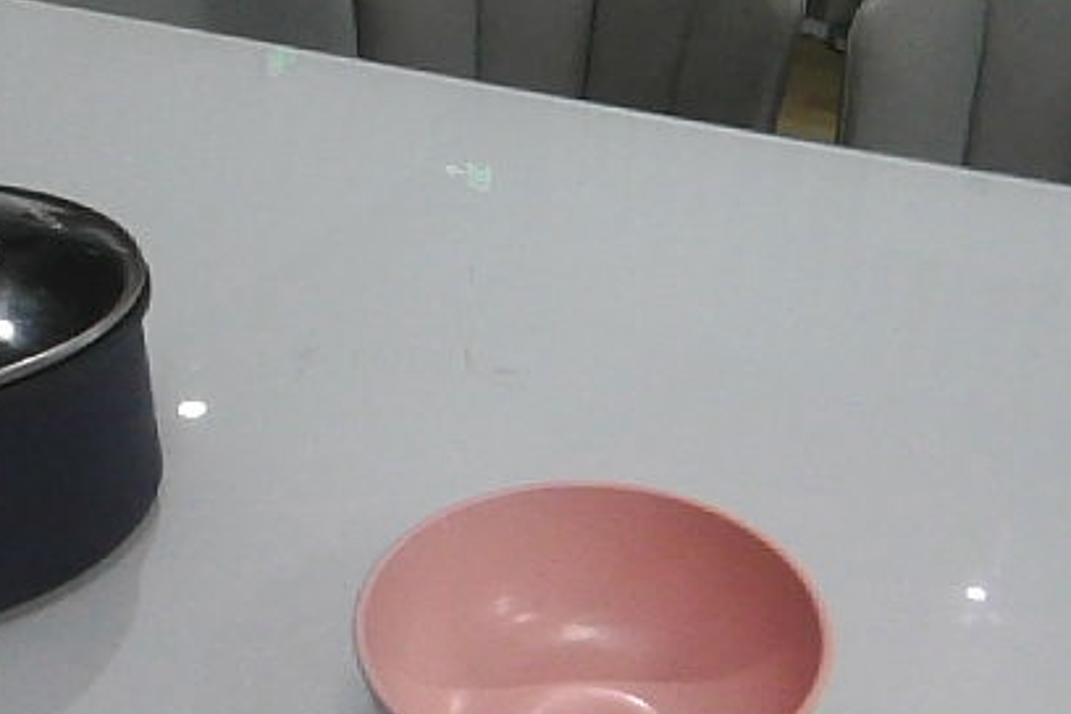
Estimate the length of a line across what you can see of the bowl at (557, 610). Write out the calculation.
Real size ≈ 13.0 cm
Edge pixels: (354, 639), (827, 652)
Size in the image = sqrt((827 - 354)^2 + (652 - 639)^2) = 473 px
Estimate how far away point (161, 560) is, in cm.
46.2
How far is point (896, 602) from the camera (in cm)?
47.2
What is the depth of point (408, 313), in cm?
63.5
